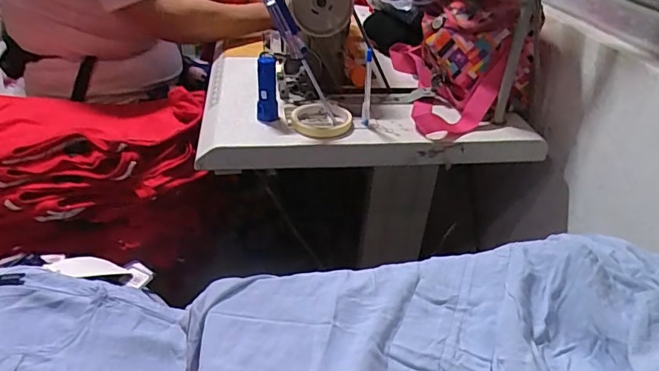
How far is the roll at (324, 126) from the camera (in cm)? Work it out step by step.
Opposite edges: (290, 120), (352, 120)
True size ~ 9.6 cm
Size in the image = 352 - 290 = 62 px
Focal length ~ 480 px
Distance = focal length * true size / size in the image = 480 * 9.6 / 62 = 74.3 cm
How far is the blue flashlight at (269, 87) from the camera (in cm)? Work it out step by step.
Opposite edges: (264, 52), (268, 122)
True size ~ 10.6 cm
Size in the image = sqrt((268 - 264)**2 + (122 - 52)**2) = 70 px
Distance = focal length * true size / size in the image = 480 * 10.6 / 70 = 72.7 cm
